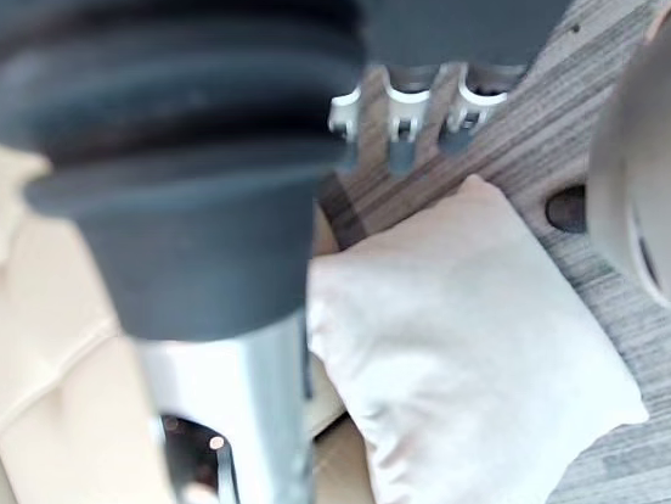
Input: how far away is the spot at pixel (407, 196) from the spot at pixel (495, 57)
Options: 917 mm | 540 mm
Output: 540 mm
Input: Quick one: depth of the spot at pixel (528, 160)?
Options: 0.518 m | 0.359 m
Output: 0.518 m
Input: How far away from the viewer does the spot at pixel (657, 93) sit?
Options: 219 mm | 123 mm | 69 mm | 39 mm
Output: 123 mm
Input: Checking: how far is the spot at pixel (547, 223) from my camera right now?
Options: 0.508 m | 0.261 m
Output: 0.508 m
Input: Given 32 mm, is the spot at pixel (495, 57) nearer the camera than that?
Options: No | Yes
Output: No
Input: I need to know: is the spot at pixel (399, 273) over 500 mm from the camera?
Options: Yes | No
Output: No
